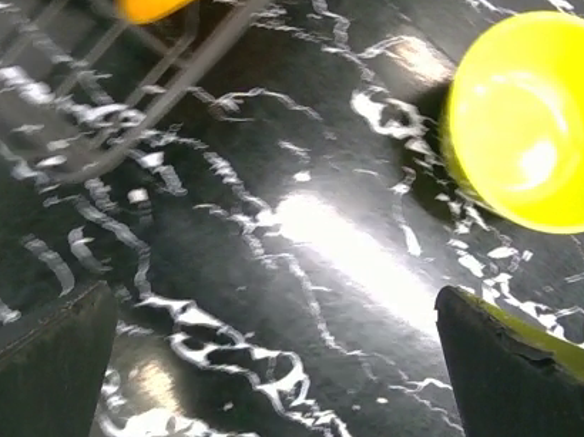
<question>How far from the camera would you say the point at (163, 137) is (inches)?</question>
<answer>11.9in.</answer>
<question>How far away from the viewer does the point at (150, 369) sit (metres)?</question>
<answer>0.292m.</answer>
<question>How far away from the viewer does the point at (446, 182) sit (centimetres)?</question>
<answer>32.5cm.</answer>
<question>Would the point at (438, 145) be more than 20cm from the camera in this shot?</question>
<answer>Yep.</answer>
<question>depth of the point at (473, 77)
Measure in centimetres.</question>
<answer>30.9cm.</answer>
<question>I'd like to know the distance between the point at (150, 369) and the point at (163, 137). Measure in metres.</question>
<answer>0.125m.</answer>
